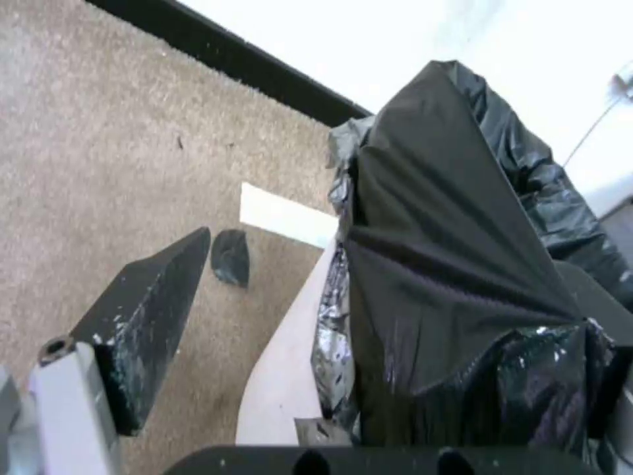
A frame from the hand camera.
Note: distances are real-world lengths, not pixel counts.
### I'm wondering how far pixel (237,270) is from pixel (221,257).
Approx. 2.2 cm.

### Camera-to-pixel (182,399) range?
Approx. 31.0 cm.

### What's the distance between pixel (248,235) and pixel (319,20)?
Approx. 26.4 cm.

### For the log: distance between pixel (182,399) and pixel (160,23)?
Approx. 39.8 cm.

